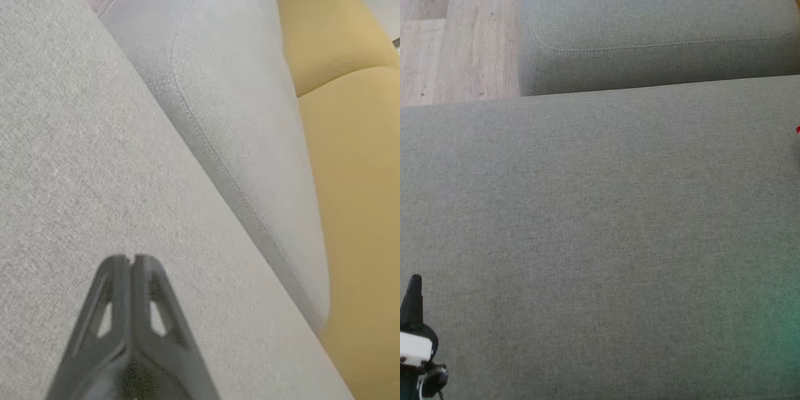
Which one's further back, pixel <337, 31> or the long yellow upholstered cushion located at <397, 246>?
Pixel <337, 31>
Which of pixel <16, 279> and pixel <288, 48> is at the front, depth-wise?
Pixel <16, 279>
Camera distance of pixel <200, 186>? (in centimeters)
43.5 cm
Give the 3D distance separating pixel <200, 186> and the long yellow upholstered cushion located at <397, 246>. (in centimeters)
71.7 cm
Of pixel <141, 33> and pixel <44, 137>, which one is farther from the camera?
Pixel <141, 33>
